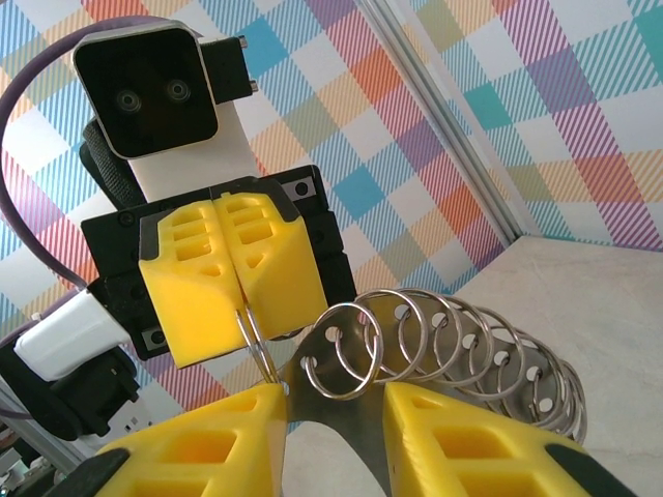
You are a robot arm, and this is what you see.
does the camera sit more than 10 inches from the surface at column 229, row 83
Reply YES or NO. NO.
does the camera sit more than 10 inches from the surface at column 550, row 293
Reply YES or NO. YES.
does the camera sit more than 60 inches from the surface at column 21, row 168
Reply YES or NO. NO.
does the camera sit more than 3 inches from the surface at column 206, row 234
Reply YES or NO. YES.
